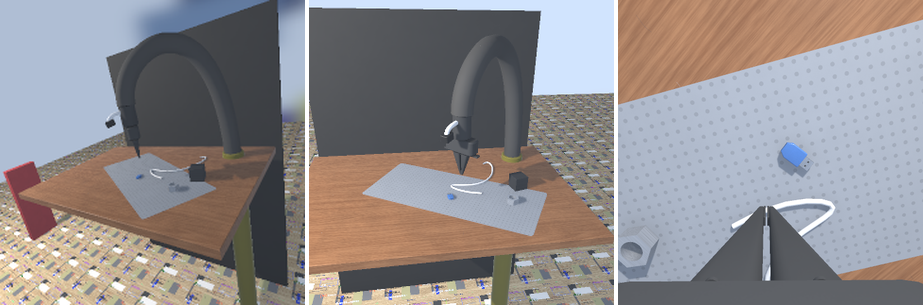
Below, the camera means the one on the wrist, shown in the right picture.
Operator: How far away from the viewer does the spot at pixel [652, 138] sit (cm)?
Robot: ~23.8 cm
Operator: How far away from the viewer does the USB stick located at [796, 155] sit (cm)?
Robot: ~23.7 cm
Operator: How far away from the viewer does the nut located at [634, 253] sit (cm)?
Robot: ~25.9 cm
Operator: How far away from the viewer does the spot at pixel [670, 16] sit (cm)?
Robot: ~21.3 cm
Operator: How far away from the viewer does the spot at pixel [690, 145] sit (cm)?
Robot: ~24.1 cm
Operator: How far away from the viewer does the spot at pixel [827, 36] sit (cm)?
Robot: ~22.0 cm
